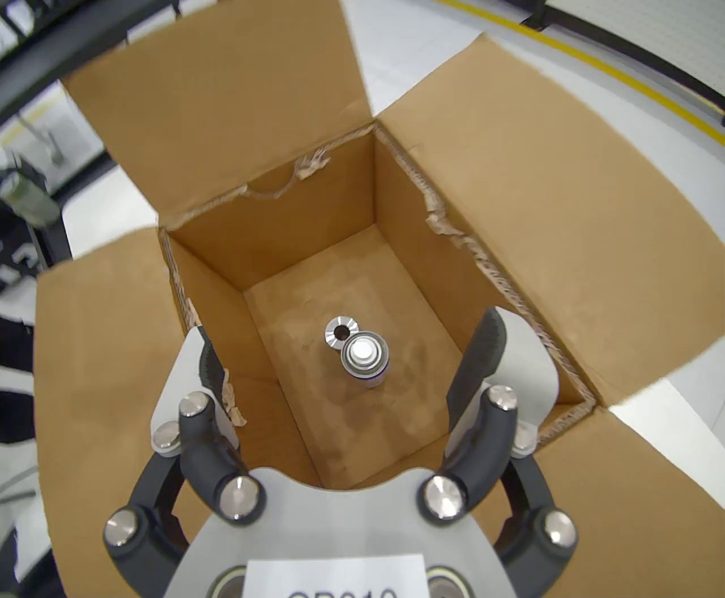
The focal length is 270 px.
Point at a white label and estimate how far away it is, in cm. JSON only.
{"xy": [336, 574], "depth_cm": 5.1}
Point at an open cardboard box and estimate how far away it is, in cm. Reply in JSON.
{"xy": [238, 102], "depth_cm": 21.9}
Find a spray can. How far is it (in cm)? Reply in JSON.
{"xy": [363, 355], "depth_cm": 23.8}
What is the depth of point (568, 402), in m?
0.178
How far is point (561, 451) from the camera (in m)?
0.156
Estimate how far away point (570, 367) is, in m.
0.173
